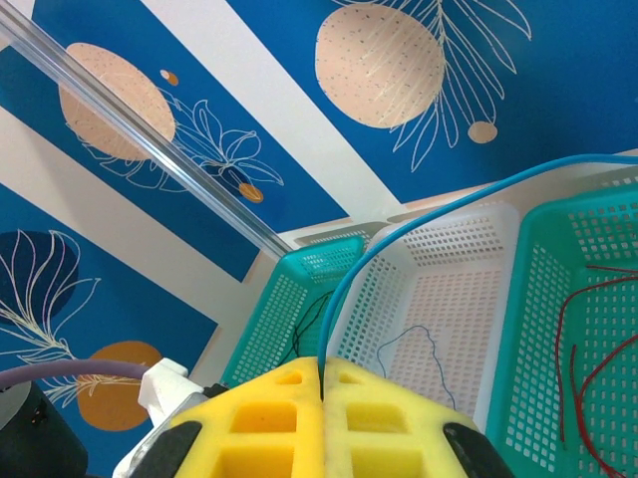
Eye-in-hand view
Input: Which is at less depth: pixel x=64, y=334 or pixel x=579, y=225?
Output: pixel x=579, y=225
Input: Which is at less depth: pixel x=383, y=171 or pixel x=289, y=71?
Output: pixel x=289, y=71
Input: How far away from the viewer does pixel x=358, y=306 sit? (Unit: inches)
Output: 25.8
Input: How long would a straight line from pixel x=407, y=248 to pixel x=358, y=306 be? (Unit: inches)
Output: 5.7
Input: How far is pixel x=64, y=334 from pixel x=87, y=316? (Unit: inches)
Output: 1.8
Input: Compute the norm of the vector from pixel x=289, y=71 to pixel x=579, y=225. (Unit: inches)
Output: 17.0
